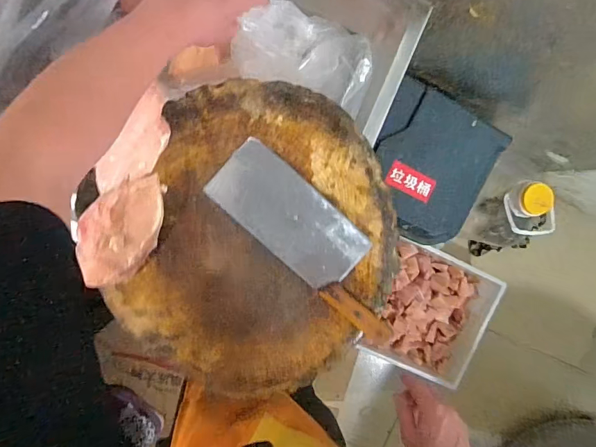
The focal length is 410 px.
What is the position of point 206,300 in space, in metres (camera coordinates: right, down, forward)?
(-0.128, 0.108, 0.567)

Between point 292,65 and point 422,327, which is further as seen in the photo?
point 422,327

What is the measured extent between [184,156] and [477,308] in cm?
114.2

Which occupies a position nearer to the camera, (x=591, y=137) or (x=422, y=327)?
(x=591, y=137)

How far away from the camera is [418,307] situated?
4.310ft

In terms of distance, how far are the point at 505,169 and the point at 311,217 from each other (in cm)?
101.0

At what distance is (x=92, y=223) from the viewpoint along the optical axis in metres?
0.499

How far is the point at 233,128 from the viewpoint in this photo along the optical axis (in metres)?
0.555

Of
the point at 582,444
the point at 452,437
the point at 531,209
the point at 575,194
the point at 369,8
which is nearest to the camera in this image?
the point at 452,437

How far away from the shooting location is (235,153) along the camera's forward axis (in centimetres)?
55.9

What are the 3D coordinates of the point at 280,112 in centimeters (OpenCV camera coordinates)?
(-2.4, -15.3, 55.9)

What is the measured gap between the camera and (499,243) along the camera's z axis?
1.451m

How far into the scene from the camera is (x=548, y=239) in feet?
5.101

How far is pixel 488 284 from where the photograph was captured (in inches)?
52.37

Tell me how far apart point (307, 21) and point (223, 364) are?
544 millimetres

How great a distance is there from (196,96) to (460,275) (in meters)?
1.123

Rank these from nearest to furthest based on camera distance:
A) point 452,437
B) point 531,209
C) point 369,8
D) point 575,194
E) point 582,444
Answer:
point 452,437 < point 369,8 < point 531,209 < point 582,444 < point 575,194

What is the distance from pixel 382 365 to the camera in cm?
137.4

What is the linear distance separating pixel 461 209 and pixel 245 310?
2.309 ft

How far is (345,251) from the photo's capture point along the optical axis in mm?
572

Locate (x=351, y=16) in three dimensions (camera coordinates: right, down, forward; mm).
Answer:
(87, -336, 657)

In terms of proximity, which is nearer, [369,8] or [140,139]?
[140,139]

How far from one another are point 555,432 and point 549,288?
1.884 ft
